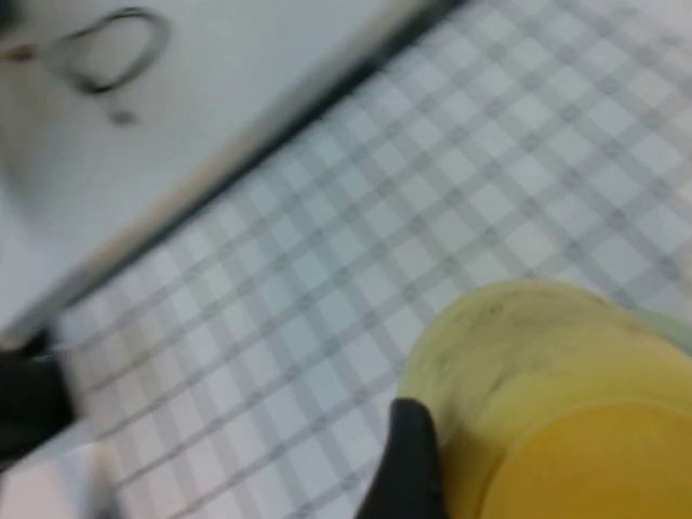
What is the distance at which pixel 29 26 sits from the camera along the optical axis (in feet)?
2.366

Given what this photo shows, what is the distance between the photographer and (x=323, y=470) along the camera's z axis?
43.2 centimetres

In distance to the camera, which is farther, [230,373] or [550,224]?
[230,373]

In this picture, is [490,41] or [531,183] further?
[490,41]

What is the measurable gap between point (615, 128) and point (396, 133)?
162mm

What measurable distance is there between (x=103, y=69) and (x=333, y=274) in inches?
13.33

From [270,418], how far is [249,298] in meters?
0.098

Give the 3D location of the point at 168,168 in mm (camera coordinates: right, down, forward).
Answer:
(-151, -91, 566)

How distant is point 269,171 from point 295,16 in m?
0.144

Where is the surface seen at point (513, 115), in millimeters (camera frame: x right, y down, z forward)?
(127, -119, 495)

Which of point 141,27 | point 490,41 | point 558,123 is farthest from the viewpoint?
point 141,27

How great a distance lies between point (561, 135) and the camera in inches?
18.62

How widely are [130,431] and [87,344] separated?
0.095 m

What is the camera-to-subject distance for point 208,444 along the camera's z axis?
1.547ft

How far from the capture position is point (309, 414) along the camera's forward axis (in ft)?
1.487

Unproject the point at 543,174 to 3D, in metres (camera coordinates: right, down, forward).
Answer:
(0.141, -0.070, 0.465)

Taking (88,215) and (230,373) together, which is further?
(88,215)

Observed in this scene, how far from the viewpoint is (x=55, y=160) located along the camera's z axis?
61.7 cm

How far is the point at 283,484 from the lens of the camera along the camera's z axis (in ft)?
1.436

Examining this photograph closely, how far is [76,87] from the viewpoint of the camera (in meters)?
0.649

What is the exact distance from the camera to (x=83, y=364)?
54.2 centimetres

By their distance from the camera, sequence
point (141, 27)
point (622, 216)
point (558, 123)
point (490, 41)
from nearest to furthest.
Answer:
point (622, 216), point (558, 123), point (490, 41), point (141, 27)

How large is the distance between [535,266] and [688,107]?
0.152 m
